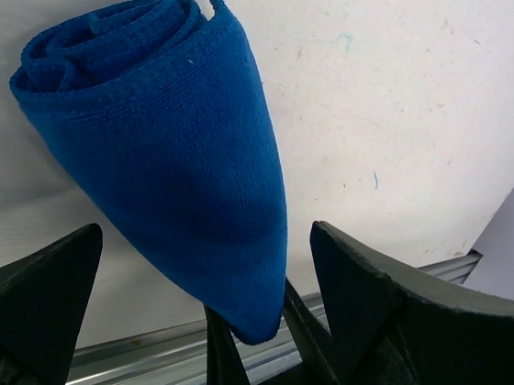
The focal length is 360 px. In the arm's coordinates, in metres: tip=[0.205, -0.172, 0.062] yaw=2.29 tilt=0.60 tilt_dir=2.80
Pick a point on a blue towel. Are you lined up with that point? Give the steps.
Blue towel: pixel (139, 91)
Going straight down, the gripper lands at: (206, 226)
Error right in the image: about -0.024 m
Error up in the image: about 0.065 m
Image right, in the arm's axes = (cos(yaw), sin(yaw)) = (cos(2.29), sin(2.29)) = (-0.659, 0.752)
Image up, in the arm's axes = (-sin(yaw), cos(yaw)) = (-0.752, -0.659)
Move = error right * image right + error up * image up = -0.024 * (-0.659, 0.752) + 0.065 * (-0.752, -0.659) = (-0.033, -0.061) m
New position = tip + move = (0.205, -0.172) + (-0.033, -0.061) = (0.172, -0.233) m
Distance to move = sqrt((-0.033)^2 + (-0.061)^2) = 0.069 m
Lined up (within 0.02 m)? 0.069 >= 0.02, so no
